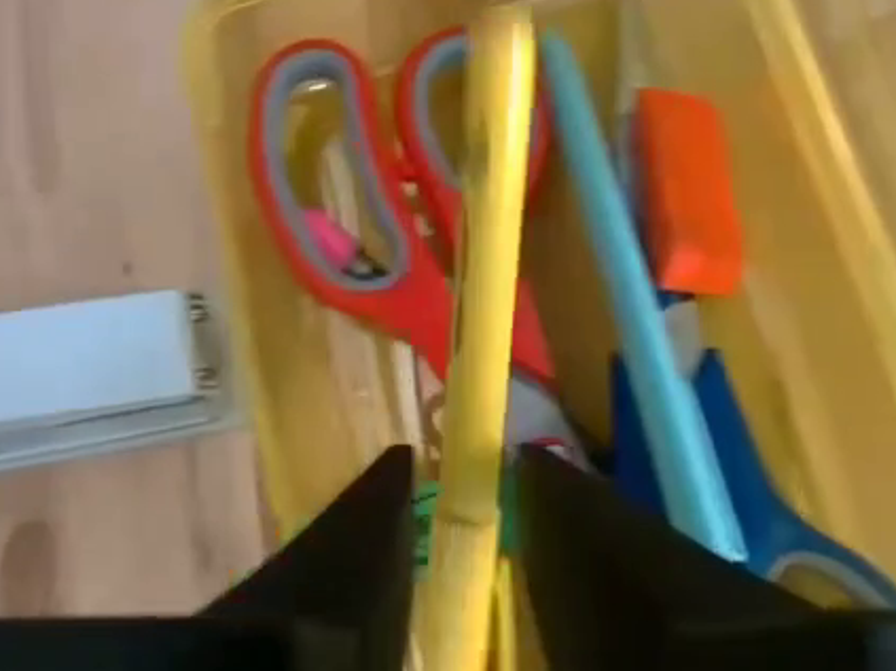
Please say distance from gripper finger tip until the white stapler. A rough figure will do. 9 cm
Please say distance from gripper finger tip until the orange eraser. A rough figure will do. 9 cm
Please say distance from gripper finger tip until the light blue pen. A rough figure will do. 6 cm
Please say distance from gripper finger tip until the blue-handled scissors at pixel (x=742, y=498). A rough figure will do. 6 cm
Please say distance from gripper finger tip until the red-handled scissors at pixel (x=363, y=185). A rough figure will do. 8 cm
Please say distance from gripper finger tip until the supply box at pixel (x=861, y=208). A rough figure will do. 12 cm
